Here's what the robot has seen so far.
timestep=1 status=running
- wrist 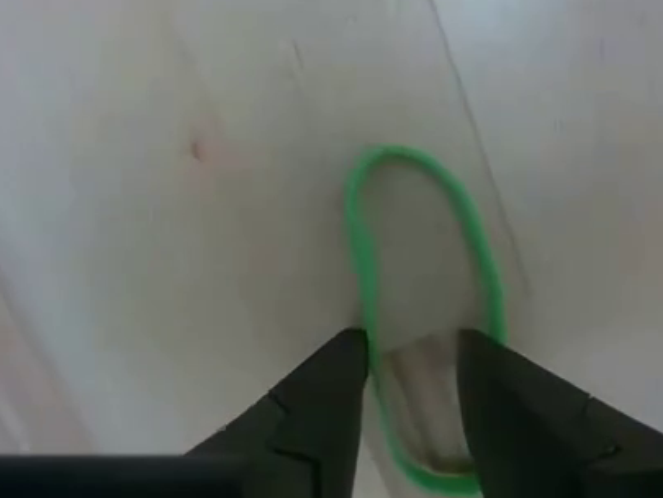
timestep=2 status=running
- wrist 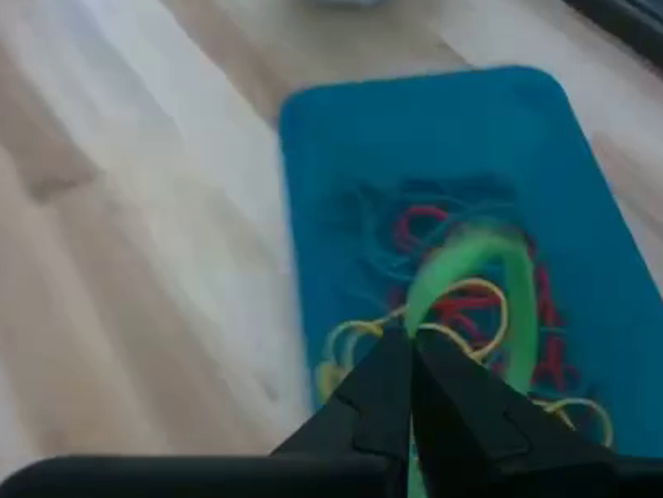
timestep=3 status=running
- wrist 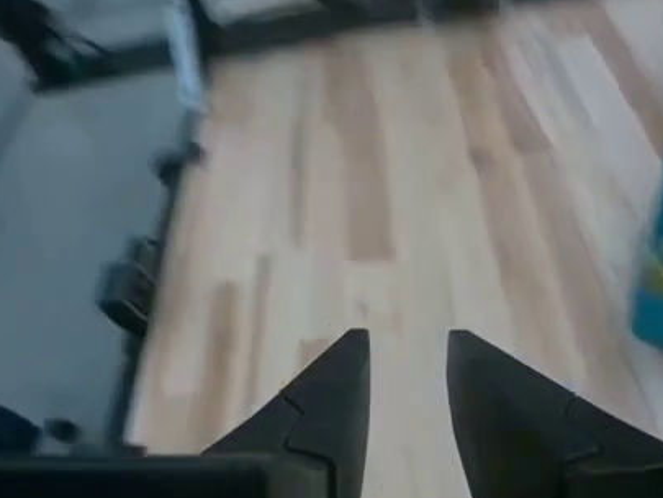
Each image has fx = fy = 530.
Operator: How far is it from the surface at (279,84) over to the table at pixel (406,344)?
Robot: 42.1 cm
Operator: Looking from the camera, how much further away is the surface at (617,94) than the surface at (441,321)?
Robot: 12.2 cm
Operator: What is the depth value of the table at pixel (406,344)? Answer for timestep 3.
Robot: 43.4 cm
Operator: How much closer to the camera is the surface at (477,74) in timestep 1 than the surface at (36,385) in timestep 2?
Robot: 15.2 cm
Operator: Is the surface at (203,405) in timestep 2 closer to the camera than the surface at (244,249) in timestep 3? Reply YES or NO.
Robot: YES
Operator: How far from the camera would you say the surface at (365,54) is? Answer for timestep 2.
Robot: 34.5 cm
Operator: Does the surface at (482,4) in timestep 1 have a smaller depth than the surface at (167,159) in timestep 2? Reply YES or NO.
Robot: YES
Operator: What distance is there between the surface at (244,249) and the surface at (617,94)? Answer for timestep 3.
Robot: 43.2 cm
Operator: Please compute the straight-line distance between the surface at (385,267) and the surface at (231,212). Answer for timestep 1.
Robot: 3.0 cm
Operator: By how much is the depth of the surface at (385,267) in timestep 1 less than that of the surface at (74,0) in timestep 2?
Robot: 28.0 cm
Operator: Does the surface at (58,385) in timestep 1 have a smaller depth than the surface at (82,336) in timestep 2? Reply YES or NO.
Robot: YES
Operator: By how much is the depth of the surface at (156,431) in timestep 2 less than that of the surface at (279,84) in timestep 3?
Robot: 47.5 cm
